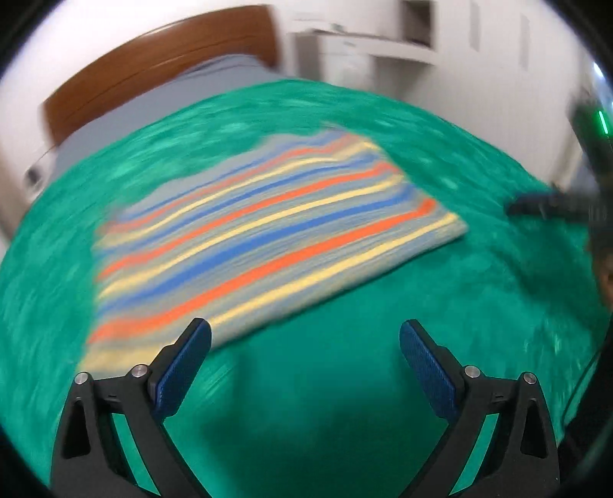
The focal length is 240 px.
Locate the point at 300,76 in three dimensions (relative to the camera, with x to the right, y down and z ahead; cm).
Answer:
(-2.8, -141.3, 150.5)

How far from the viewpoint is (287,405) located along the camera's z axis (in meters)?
0.117

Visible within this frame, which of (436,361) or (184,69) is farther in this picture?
(184,69)

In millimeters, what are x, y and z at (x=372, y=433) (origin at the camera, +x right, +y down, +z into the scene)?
(41, 107, 103)

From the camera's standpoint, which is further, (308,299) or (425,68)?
(425,68)

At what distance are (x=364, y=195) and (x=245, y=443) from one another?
234 mm

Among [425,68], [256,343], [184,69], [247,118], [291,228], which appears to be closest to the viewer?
[256,343]

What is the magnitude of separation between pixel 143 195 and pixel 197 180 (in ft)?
0.337

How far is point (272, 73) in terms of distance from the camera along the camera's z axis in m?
1.031

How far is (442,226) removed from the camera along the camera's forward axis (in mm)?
197

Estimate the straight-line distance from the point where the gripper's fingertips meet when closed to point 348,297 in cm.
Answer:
4.6

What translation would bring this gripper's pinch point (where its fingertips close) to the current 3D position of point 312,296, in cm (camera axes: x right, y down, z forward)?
(0.6, -0.4, 3.1)

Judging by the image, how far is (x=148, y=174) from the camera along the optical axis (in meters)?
0.338

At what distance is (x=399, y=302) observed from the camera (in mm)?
159

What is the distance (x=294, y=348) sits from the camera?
0.141 meters

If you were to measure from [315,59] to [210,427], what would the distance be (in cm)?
186.9

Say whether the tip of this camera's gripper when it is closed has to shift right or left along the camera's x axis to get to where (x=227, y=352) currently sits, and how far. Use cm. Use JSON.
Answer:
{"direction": "left", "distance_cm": 5.1}

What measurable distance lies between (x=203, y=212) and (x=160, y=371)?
19.6 centimetres

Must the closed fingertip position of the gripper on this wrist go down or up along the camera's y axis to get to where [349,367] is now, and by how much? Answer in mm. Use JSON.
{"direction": "down", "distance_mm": 38}

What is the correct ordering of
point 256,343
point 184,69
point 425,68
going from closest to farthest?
point 256,343, point 184,69, point 425,68

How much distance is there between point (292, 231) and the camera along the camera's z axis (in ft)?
0.649

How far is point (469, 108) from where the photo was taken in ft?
4.461

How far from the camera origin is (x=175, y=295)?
0.168 metres

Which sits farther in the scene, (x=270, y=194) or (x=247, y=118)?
(x=247, y=118)

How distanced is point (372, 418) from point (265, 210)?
0.633ft

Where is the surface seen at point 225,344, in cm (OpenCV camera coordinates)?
(-5.3, 6.3, 14.3)

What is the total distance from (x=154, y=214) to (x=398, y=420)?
32.2cm
